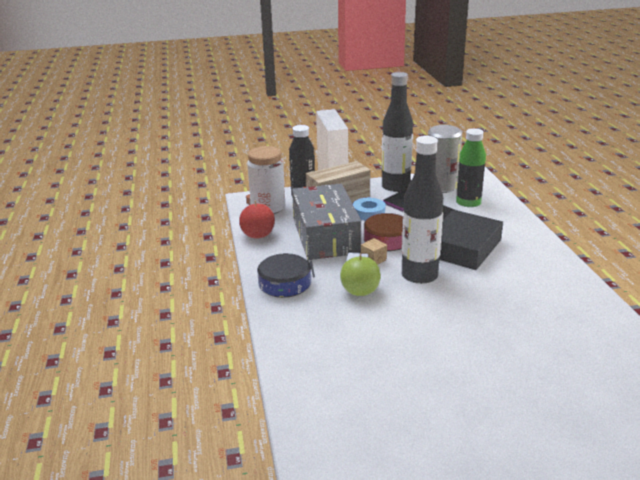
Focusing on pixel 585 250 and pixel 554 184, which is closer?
pixel 585 250

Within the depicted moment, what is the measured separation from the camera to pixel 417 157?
1012 millimetres

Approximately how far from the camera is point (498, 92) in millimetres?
4043

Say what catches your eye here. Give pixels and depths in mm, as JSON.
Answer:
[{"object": "bottle", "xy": [471, 170], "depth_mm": 1281}]

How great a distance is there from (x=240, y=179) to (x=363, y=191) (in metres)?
1.77

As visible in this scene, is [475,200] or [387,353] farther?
[475,200]

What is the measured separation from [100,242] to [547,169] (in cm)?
192.9

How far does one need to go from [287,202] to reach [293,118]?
2.45 meters

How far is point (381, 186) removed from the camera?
141.1 centimetres

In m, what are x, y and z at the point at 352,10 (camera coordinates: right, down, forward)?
(0.205, -1.448, 4.335)

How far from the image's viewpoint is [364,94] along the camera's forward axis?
407.5 centimetres

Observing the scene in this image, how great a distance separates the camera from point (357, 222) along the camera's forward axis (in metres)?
1.15

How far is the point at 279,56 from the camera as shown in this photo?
4886 millimetres

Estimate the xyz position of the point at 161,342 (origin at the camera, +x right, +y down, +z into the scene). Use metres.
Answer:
(-0.472, 0.305, 2.045)

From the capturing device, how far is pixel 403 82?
1.29 metres

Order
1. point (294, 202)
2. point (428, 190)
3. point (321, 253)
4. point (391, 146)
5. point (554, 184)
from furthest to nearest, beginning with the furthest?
point (554, 184) → point (391, 146) → point (294, 202) → point (321, 253) → point (428, 190)

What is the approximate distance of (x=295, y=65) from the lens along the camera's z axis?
4669 mm

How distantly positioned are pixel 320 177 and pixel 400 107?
204mm
